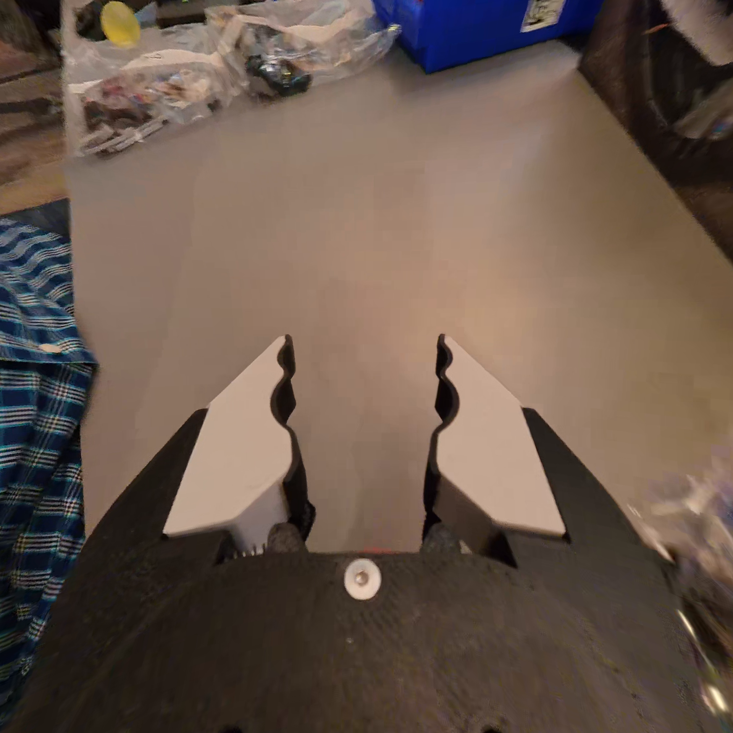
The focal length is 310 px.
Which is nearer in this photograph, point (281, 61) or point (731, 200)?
point (731, 200)

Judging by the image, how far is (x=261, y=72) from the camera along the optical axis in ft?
1.126

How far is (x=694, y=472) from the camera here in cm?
17.3

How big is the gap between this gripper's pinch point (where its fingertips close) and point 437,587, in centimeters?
11.6

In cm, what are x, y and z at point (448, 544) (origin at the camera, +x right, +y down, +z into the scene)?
(1.5, 3.3, 5.7)

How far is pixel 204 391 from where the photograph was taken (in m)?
0.215

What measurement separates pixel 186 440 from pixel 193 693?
5.2 centimetres

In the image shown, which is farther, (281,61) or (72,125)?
(72,125)

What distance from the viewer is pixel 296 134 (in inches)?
12.94

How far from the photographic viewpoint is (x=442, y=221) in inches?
10.39

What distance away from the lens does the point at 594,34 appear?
30.9 cm

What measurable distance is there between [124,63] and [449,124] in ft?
1.470

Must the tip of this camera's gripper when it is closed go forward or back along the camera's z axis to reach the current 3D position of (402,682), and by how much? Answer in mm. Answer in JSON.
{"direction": "back", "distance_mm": 113}

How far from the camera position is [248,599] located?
47 millimetres

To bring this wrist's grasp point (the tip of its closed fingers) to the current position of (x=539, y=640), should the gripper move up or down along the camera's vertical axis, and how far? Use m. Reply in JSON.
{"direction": "down", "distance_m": 0.053}

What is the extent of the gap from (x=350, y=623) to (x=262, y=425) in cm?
5.1

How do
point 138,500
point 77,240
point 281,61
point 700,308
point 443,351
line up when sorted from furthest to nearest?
point 281,61, point 77,240, point 700,308, point 443,351, point 138,500

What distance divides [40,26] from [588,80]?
7.144 feet

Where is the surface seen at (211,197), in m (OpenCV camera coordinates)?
(-0.150, -0.164, 0.298)

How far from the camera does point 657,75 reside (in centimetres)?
25.5

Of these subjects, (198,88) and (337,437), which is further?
(198,88)

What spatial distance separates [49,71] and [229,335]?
10.331 ft

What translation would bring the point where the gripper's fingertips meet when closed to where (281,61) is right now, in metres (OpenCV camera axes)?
(-0.095, -0.327, 0.192)

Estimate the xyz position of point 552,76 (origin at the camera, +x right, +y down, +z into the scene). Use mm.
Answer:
(204, -318, 337)

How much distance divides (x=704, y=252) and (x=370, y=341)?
10.24 inches

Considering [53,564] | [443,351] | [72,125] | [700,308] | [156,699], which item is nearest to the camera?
[156,699]

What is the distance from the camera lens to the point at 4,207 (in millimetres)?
1439
